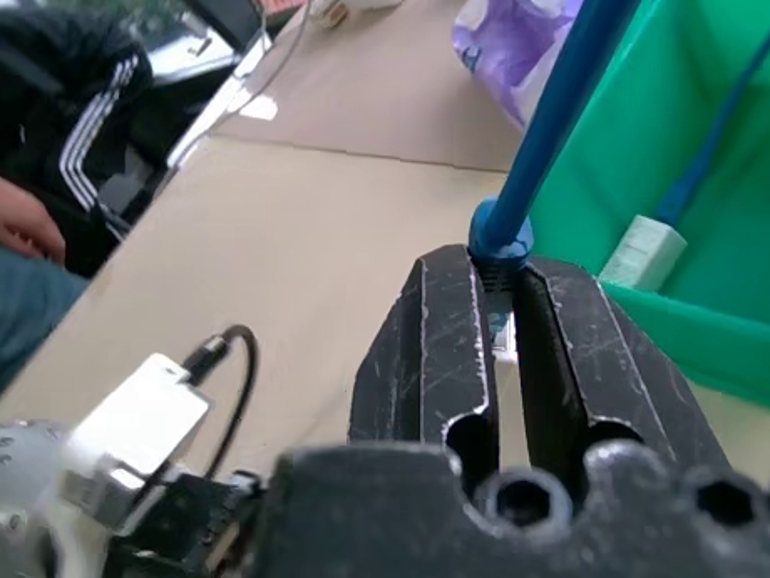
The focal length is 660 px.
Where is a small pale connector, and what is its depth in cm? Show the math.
Location: (641, 253)
Edges: (619, 244), (669, 275)
Span in pixels = sqrt((669 - 619)^2 + (275 - 244)^2) = 59 px
Actual span ≈ 2.4 cm
Depth = focal length * actual span / span in pixels = 660 * 2.4 / 59 = 26.8 cm
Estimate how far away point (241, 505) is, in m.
0.26
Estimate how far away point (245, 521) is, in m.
0.26
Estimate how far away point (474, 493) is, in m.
0.06
